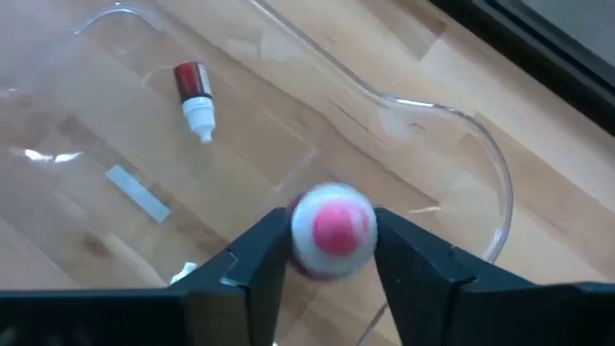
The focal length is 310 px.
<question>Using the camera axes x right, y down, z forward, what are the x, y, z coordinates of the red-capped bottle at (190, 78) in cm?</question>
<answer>(-7.2, -5.8, 19.3)</answer>
